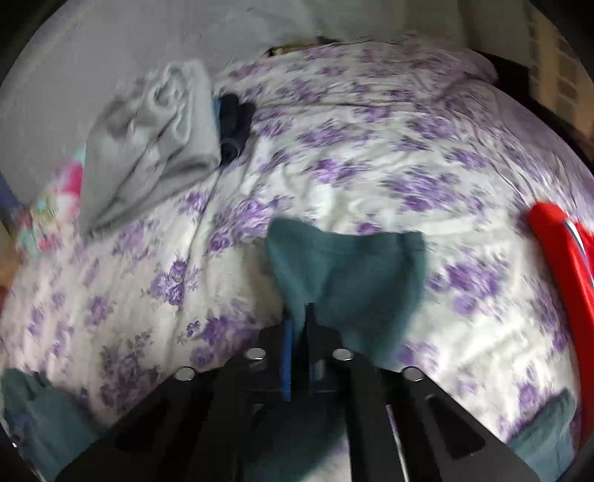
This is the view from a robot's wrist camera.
Query: In this picture, how far from the camera is point <436, 372>?
(A) 9 centimeters
(B) 4 centimeters
(C) 19 centimeters
Result: A
Query: Point <154, 116> from point <295, 329>, distance?
(A) 22 centimeters
(B) 45 centimeters
Result: A
Query: How far does the camera sit from point <349, 134>?
(A) 26 centimeters
(B) 52 centimeters
(C) 203 centimeters
(D) 103 centimeters
Result: A
Query: Along the viewing direction, how far away is point <109, 206>?
(A) 50 centimeters
(B) 32 centimeters
(C) 20 centimeters
Result: C
